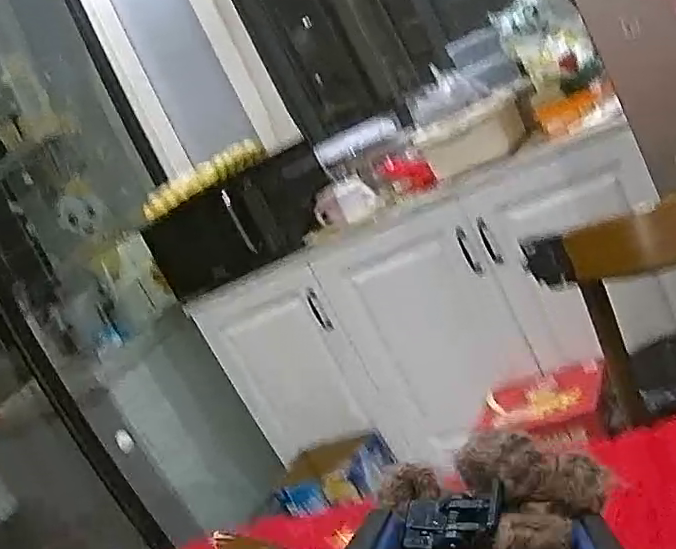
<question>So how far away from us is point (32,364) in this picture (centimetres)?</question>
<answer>179 cm.</answer>
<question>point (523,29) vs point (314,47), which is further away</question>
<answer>Point (314,47).</answer>
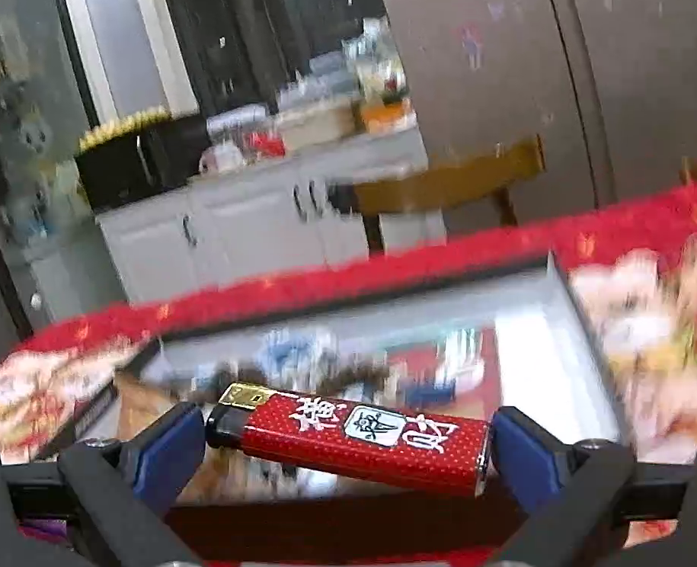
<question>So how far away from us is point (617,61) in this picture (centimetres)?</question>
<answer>115 cm.</answer>
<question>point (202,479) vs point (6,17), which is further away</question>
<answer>Point (6,17).</answer>
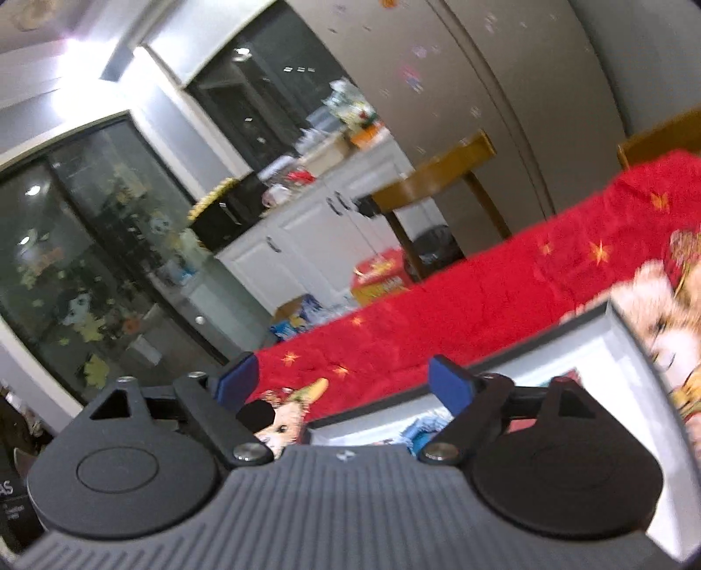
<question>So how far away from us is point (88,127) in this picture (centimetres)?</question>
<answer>144 cm.</answer>
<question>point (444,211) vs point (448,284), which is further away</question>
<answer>Point (444,211).</answer>
